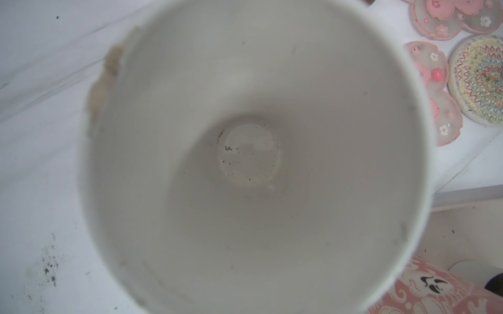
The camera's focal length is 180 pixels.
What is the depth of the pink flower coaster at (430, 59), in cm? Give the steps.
Actual size ≈ 11.6 cm
Edges: (422, 41), (454, 140)
Size in the image = sqrt((454 - 422)^2 + (140 - 41)^2) = 104 px
Distance = focal length * actual size / size in the image = 180 * 11.6 / 104 = 20.1 cm
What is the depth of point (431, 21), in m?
0.22
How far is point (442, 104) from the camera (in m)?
0.21
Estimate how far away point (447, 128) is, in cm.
20.6
